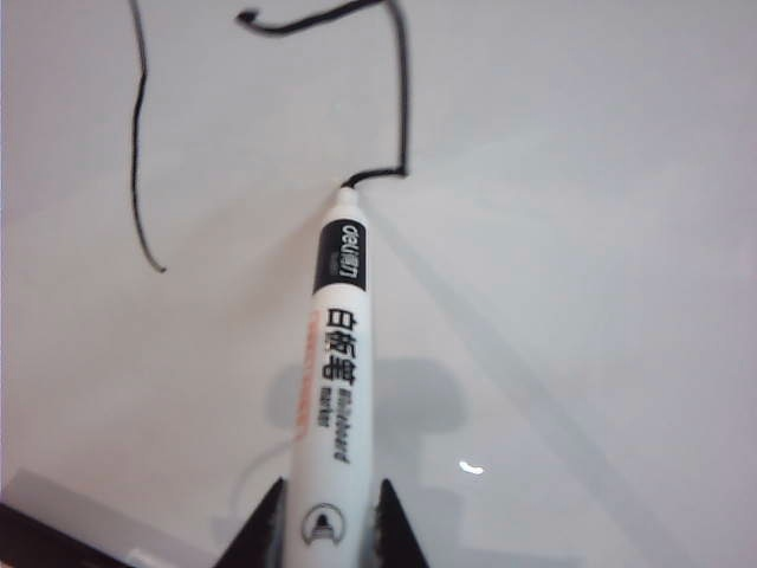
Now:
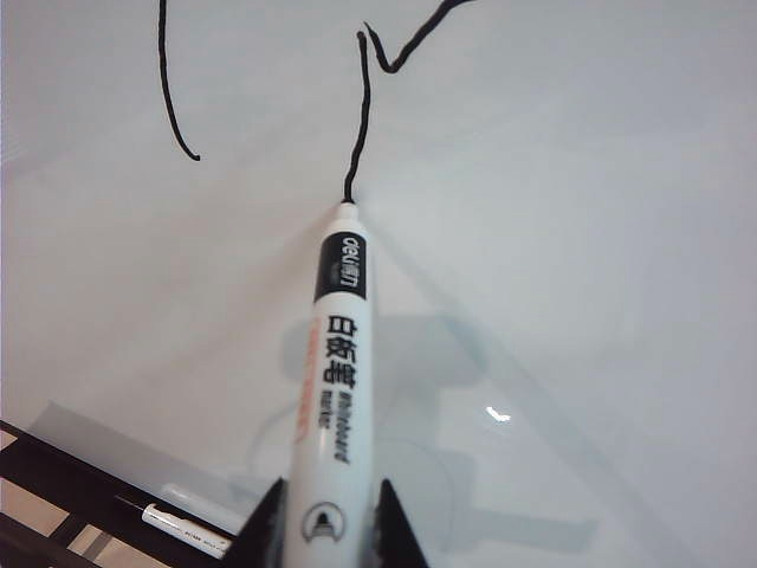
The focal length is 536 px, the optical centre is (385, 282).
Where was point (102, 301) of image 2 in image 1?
[78, 380]
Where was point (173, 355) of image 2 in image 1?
[142, 429]
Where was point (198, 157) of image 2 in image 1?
[169, 267]
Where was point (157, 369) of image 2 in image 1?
[127, 442]
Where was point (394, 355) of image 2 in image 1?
hidden
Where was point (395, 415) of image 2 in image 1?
hidden
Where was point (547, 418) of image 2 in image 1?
[467, 486]
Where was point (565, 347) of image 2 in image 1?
[475, 427]
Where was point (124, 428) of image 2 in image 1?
[94, 496]
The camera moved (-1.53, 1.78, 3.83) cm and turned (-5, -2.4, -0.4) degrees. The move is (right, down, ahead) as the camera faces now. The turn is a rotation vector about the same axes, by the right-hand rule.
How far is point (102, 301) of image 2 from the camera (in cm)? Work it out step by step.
In image 1: (78, 380)
Lens distortion: small
With the camera's turn undone = (78, 380) rotated by (5, 2.4, 0.4) degrees = (110, 329)
Disparity in y = 329 − 301 = 28 px
Pixels from centre = 329 − 282 = 47 px
Depth = (focal length × move down − pixels from centre × move ahead) ÷ disparity = (536 × 1.78 − 47 × 3.83) ÷ 28 = (954.08 − 180.01) ÷ 28 = 774.07 ÷ 28 = 27.6 cm
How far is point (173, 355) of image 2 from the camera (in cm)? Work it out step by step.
In image 1: (142, 429)
Lens distortion: small
With the camera's turn undone = (142, 429) rotated by (5, 2.4, 0.4) degrees = (172, 376)
Disparity in y = 376 − 355 = 21 px
Pixels from centre = 376 − 282 = 94 px
Depth = (focal length × move down − pixels from centre × move ahead) ÷ disparity = (536 × 1.78 − 94 × 3.83) ÷ 21 = (954.08 − 360.02) ÷ 21 = 594.06 ÷ 21 = 28.3 cm
